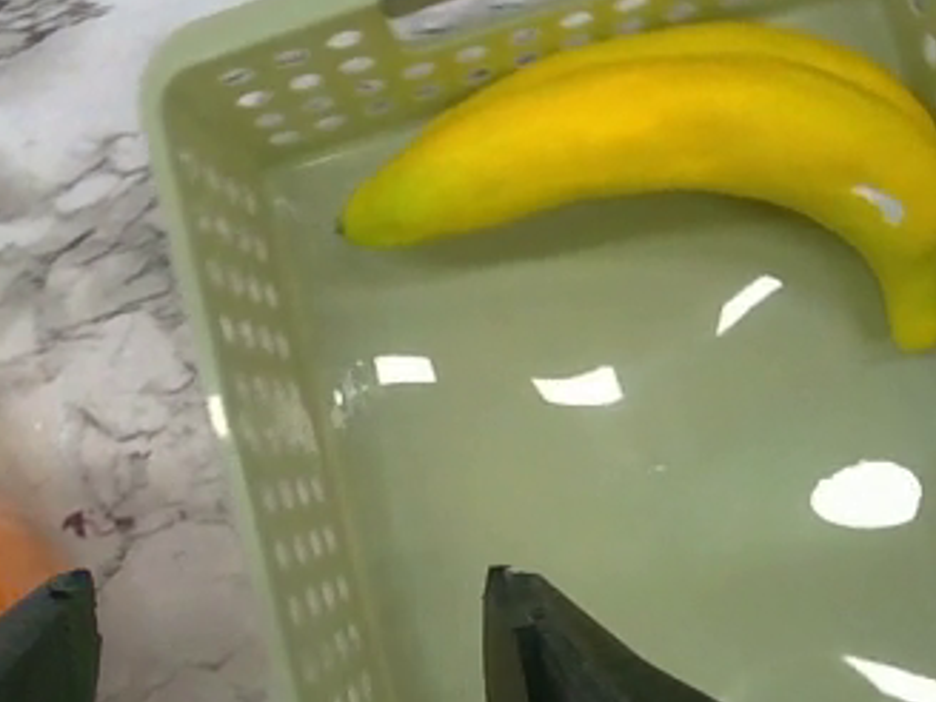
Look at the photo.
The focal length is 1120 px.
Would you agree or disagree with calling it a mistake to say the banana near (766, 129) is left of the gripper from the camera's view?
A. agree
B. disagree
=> A. agree
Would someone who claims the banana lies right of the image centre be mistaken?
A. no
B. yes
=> A. no
